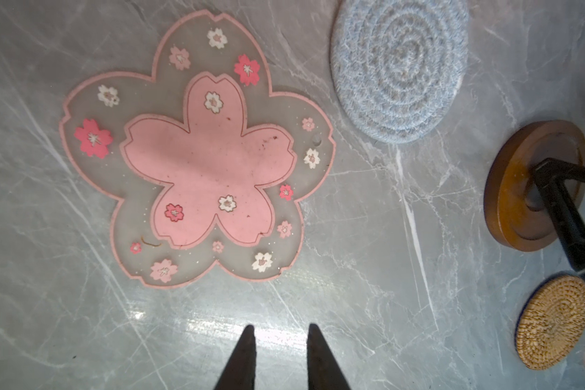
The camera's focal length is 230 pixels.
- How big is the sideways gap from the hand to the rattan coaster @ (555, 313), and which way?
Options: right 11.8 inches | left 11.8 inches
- right 11.8 inches
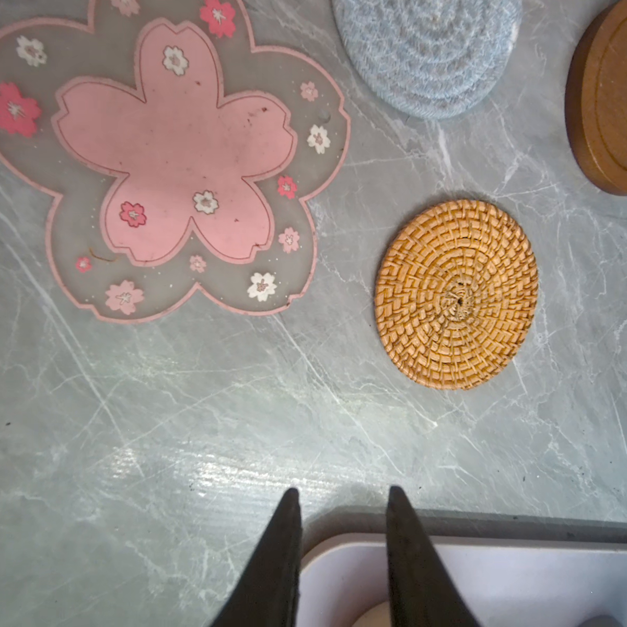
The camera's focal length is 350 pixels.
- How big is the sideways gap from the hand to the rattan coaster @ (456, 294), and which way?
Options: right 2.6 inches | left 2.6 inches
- right 2.6 inches
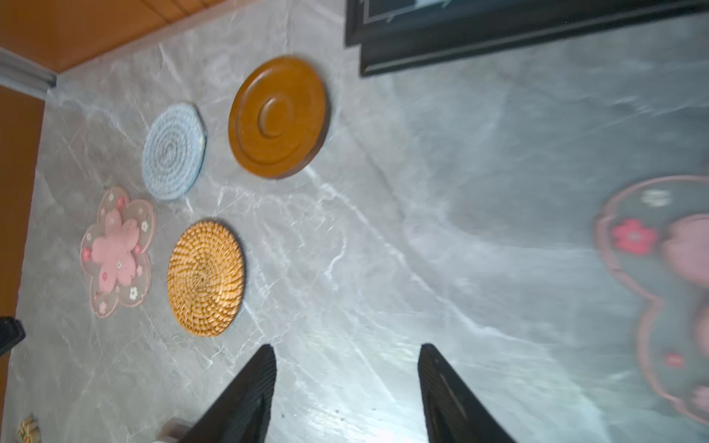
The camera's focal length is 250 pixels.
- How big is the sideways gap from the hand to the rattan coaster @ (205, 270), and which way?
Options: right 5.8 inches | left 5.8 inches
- left 5.8 inches
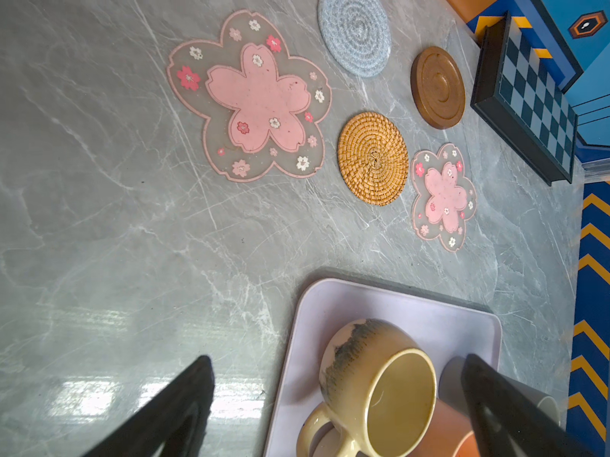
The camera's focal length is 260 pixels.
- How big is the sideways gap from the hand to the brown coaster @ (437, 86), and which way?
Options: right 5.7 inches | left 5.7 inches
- right 5.7 inches
